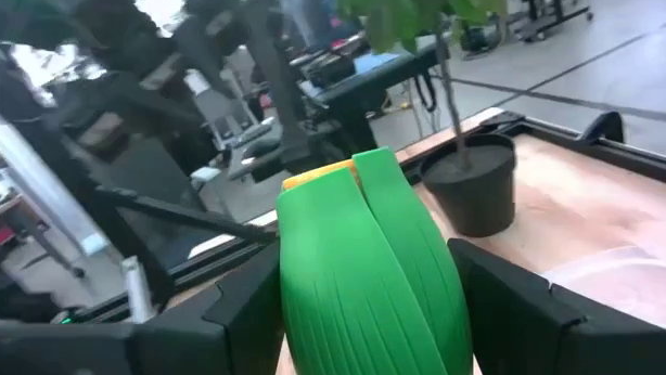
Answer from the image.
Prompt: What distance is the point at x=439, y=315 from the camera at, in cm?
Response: 7.0 cm, roughly.

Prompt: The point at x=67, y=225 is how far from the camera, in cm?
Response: It's about 351.8 cm away.

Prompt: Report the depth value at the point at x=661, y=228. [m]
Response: Approximately 0.350 m.

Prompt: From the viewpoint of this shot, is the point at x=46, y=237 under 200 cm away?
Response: No.

